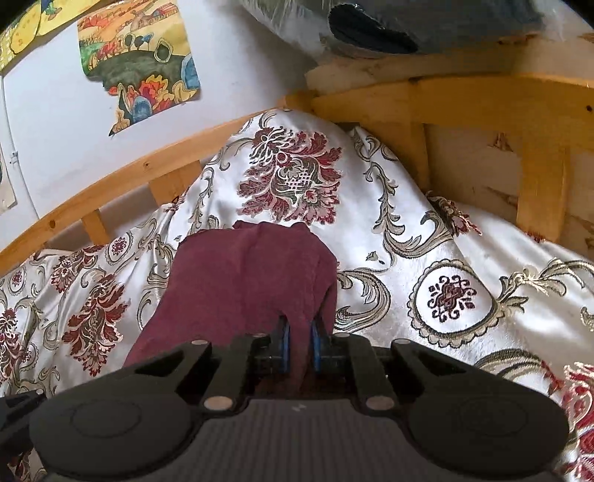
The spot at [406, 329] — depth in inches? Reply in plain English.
Roughly 6.9 in from the viewpoint.
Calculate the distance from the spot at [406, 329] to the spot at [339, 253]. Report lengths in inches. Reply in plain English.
Estimated: 5.3 in.
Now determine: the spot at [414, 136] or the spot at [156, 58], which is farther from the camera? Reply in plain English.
The spot at [156, 58] is the more distant one.
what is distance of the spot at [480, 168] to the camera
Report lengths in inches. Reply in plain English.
Maybe 9.5 in.
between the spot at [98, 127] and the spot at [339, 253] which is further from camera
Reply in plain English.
Probably the spot at [98, 127].
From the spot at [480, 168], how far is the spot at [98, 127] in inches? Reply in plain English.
Straight line: 28.7 in.
